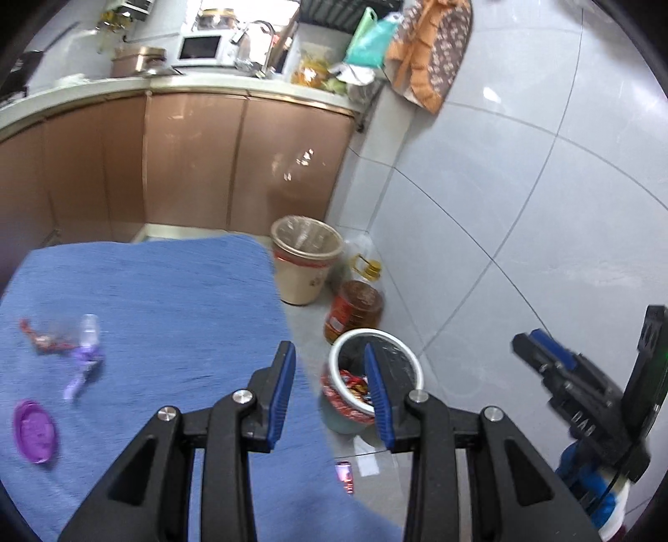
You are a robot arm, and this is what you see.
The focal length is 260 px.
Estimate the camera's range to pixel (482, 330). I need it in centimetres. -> Roughly 46.3 cm.
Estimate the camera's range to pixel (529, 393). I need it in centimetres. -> Roughly 32.2 cm.
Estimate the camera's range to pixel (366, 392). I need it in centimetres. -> Roughly 66.9 cm.
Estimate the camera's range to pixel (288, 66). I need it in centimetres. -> Roughly 107.3 cm.
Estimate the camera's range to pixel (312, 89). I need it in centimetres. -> Roughly 79.2 cm.
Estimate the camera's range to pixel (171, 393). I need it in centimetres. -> Roughly 23.4 cm.
